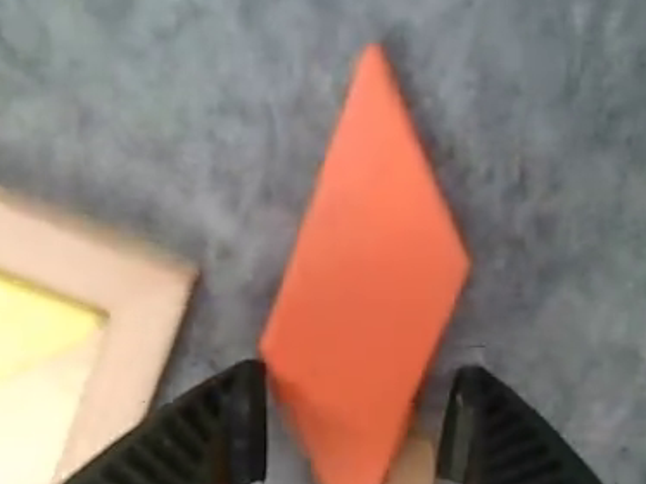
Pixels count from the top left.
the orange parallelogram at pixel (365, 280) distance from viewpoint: 4.6 inches
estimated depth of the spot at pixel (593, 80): 4.8 inches
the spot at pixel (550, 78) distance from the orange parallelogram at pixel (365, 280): 1.7 inches
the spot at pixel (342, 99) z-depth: 4.8 inches
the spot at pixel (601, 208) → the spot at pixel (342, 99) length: 1.8 inches
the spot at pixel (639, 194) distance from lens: 4.9 inches
